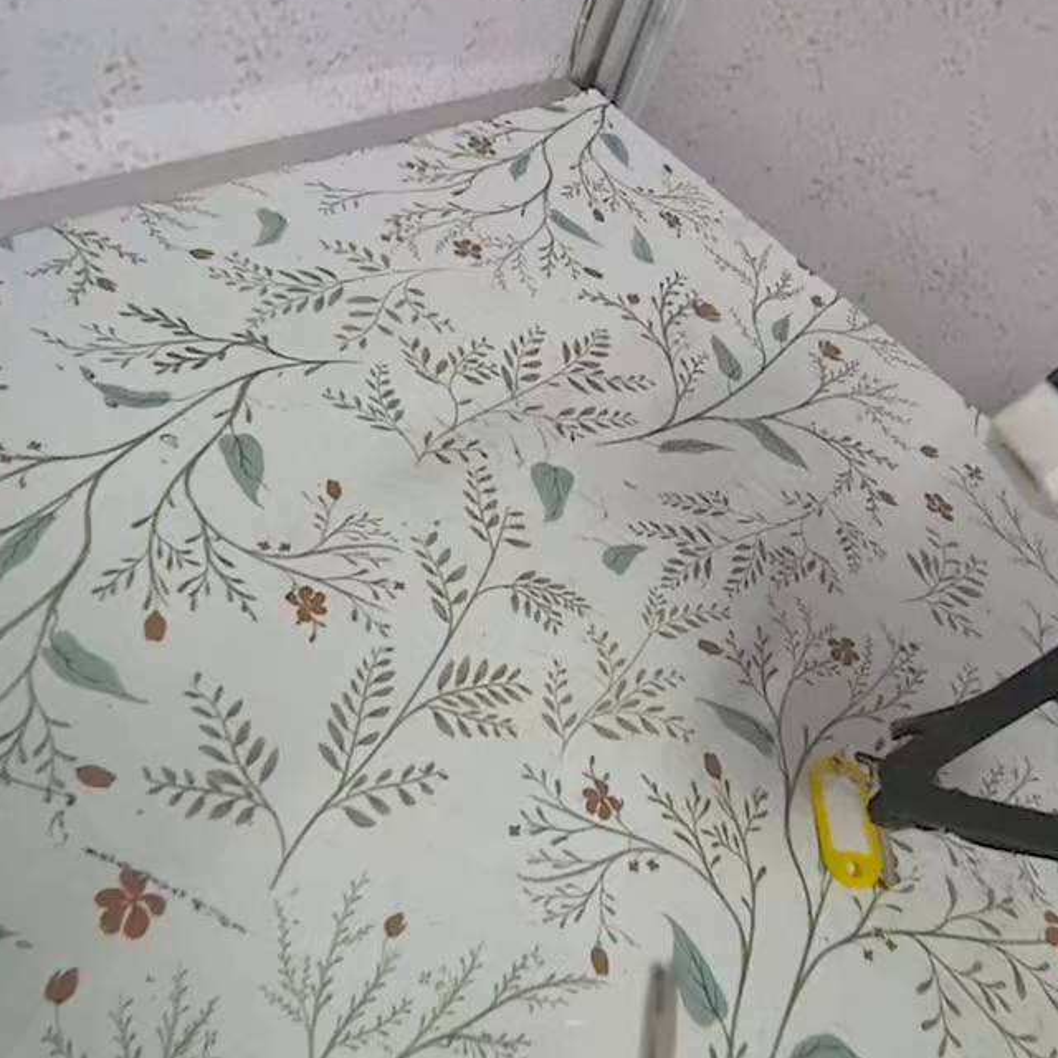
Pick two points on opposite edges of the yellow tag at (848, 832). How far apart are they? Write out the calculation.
Actual size: about 4.7 cm
Edges: (832, 755), (861, 891)
Size in pixels = sqrt((861 - 832)^2 + (891 - 755)^2) = 139 px
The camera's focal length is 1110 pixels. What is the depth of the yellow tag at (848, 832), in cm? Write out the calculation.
Depth = focal length * actual size / size in pixels = 1110 * 4.7 / 139 = 37.5 cm
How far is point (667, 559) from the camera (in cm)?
44.7
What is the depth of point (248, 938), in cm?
29.4
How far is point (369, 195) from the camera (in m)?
0.522
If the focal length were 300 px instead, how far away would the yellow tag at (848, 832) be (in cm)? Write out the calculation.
Depth = focal length * actual size / size in pixels = 300 * 4.7 / 139 = 10.1 cm
